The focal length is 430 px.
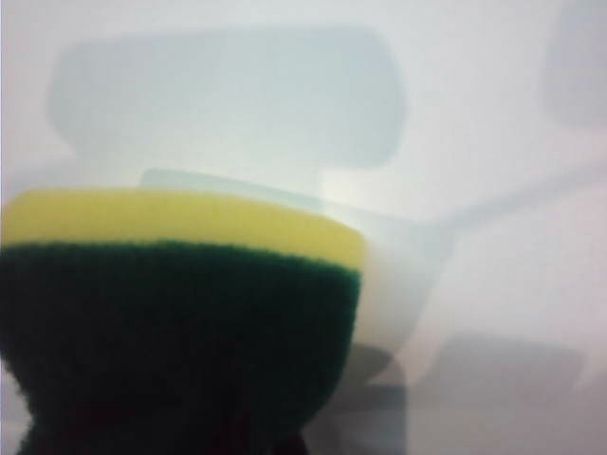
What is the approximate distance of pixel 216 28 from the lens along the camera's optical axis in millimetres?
88

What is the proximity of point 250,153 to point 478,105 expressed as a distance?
45 millimetres

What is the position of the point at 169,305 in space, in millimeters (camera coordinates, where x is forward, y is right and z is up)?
(79, -26, -15)

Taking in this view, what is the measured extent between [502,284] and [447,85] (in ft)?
0.125

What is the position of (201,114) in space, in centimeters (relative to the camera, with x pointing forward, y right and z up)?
(9.2, -2.3, 2.4)

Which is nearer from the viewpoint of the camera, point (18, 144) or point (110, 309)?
point (110, 309)

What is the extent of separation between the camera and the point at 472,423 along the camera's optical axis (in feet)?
0.285

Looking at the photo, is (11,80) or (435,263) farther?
(11,80)

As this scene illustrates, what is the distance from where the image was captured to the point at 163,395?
8.2cm

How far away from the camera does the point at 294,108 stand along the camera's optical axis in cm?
8.6

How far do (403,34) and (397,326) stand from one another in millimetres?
56

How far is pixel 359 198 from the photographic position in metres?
0.086

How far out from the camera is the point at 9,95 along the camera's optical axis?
0.344ft

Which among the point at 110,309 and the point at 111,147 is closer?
the point at 110,309

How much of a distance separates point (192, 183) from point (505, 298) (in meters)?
0.068

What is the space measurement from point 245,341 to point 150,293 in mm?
19

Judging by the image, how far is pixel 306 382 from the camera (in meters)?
0.083

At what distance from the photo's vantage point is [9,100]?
0.345 ft

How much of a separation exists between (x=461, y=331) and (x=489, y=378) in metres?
0.011

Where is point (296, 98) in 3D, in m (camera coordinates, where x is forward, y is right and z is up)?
(0.086, -0.003, 0.026)

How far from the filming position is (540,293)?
8.0 cm
